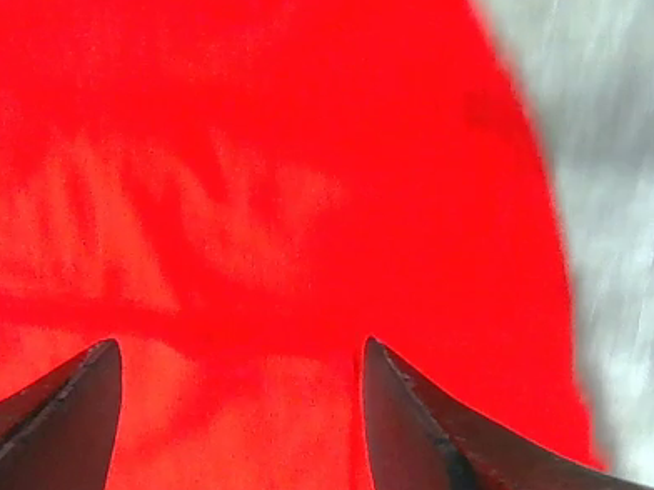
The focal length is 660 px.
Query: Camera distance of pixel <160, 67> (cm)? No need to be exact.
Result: Approx. 21 cm.
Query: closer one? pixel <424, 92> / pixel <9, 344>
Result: Pixel <424, 92>.
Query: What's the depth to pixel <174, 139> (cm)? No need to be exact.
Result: Approx. 22 cm.
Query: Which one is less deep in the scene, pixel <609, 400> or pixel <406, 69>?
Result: Pixel <406, 69>.
